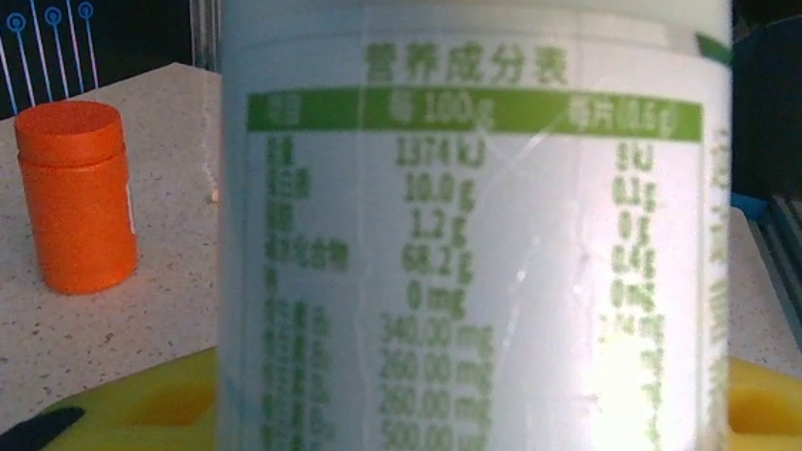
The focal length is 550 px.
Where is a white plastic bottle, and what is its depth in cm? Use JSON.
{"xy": [474, 200], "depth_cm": 4.3}
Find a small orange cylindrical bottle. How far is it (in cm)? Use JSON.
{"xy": [71, 141], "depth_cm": 29.5}
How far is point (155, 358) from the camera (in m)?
0.304
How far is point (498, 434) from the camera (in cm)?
4.2
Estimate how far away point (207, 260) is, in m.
0.383
